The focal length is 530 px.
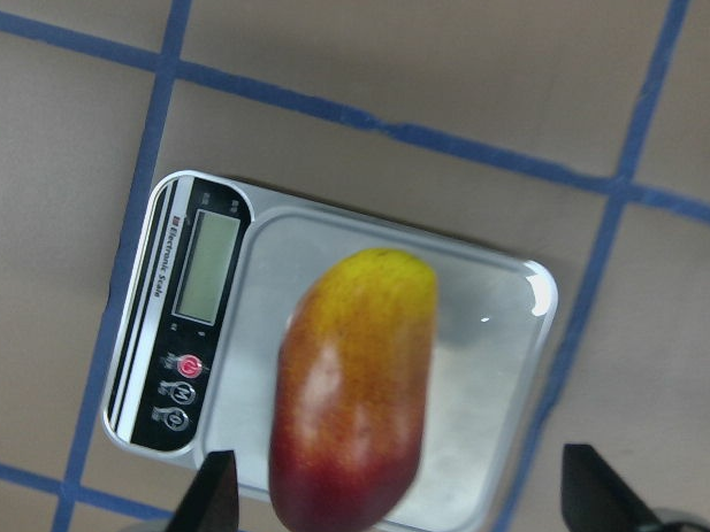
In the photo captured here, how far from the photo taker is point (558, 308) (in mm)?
283

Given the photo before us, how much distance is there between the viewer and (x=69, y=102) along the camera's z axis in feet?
0.906

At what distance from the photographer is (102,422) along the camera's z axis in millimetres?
295

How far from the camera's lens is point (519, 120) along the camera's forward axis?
0.272m

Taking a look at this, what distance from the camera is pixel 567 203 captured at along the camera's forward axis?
27.7 cm

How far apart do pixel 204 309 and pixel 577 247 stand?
193 millimetres

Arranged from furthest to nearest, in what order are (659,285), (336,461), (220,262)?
(659,285)
(220,262)
(336,461)

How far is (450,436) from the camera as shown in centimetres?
25.5

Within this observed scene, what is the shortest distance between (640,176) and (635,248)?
0.037 meters

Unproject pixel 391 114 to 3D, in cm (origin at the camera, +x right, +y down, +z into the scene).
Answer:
(1.9, -7.8, 27.3)

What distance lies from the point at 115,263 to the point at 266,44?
0.457 ft

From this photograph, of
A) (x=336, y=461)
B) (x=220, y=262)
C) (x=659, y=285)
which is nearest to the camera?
(x=336, y=461)

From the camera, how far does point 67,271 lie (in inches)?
11.24

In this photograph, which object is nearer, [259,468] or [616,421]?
[259,468]

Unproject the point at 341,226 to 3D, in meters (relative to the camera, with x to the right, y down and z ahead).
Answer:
(-0.006, -0.018, 0.245)

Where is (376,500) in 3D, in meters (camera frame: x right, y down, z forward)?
(0.008, 0.090, 0.204)

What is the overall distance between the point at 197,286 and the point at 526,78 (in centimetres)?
19.4

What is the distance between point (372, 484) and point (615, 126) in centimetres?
21.1

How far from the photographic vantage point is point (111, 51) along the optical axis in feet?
0.893

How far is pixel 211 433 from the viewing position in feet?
0.858

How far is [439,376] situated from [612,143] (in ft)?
0.488

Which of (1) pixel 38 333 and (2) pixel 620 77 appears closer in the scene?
(2) pixel 620 77
